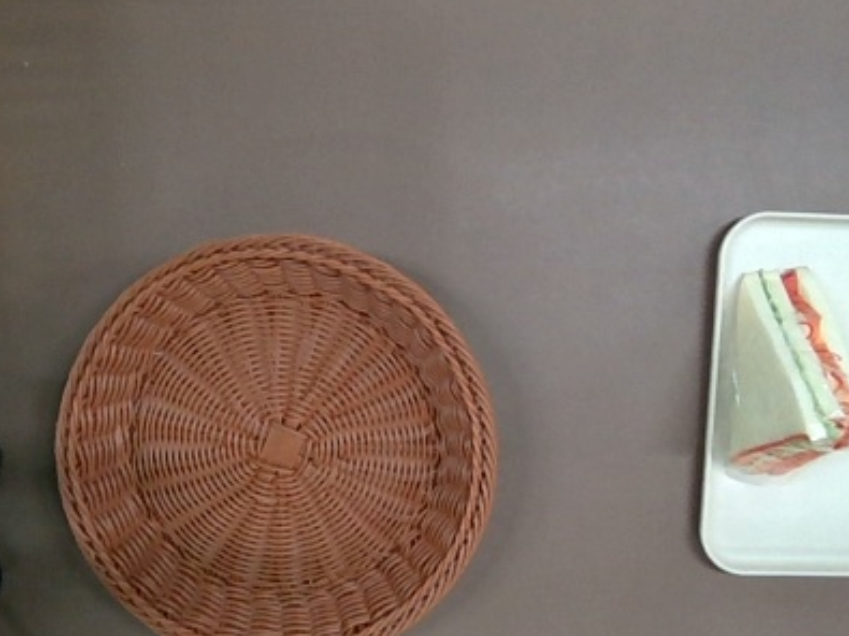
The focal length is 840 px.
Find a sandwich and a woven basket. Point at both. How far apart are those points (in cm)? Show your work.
Sandwich: pixel (798, 409), depth ≈ 51.9 cm
Woven basket: pixel (278, 430), depth ≈ 58.8 cm
Gap across the image ≈ 33.6 cm
Depth gap = 58.8 - 51.9 = 6.9 cm
Straight-line distance = √(gap across the image² + depth gap²) = √(33.6² + 6.9²) = 34.3 cm
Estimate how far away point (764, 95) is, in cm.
59.2
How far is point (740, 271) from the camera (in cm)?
60.3
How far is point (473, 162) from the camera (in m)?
0.592
